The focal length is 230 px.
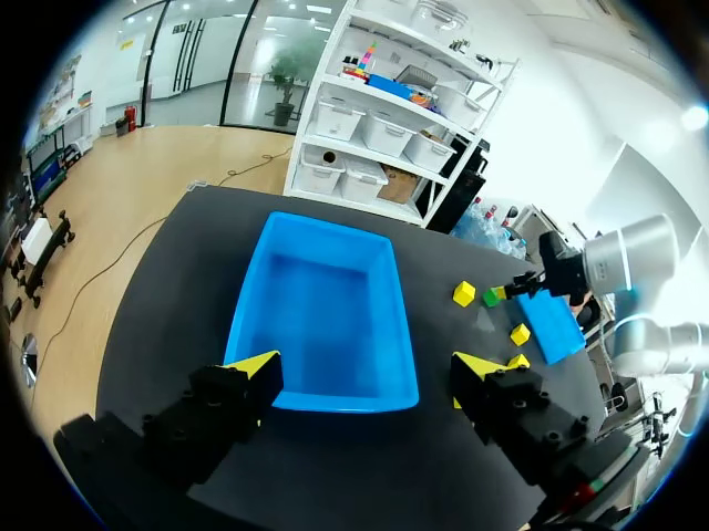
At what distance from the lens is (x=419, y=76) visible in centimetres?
111.4

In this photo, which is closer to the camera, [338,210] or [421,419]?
[421,419]

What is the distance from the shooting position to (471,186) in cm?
172.2

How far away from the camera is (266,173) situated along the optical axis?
1797 mm

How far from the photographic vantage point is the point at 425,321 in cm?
35.3

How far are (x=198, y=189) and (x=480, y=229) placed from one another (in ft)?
6.461

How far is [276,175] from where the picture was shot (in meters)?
1.818

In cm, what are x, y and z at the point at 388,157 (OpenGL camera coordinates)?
(15.1, 75.0, -141.6)

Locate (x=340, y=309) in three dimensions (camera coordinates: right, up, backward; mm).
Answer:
(-33, -51, -306)

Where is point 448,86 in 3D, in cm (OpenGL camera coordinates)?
(54.8, 122.1, -111.8)

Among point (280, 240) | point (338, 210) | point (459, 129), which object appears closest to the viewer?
point (280, 240)

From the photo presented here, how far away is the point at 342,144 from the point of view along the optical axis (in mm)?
1297

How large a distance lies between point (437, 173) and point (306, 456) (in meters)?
1.761

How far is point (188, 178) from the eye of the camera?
4.615ft

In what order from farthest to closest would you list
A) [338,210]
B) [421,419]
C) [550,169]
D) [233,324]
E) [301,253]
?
[550,169]
[338,210]
[301,253]
[421,419]
[233,324]

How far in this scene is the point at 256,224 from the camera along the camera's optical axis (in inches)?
13.95

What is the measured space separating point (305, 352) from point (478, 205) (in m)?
2.249

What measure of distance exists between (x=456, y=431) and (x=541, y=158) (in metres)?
3.092

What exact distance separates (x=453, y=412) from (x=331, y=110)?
4.829 feet

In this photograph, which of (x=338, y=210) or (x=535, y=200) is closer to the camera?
(x=338, y=210)

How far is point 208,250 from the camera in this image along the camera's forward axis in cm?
28.4

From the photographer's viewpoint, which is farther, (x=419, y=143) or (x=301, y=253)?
(x=419, y=143)

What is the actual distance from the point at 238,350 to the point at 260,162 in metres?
2.222
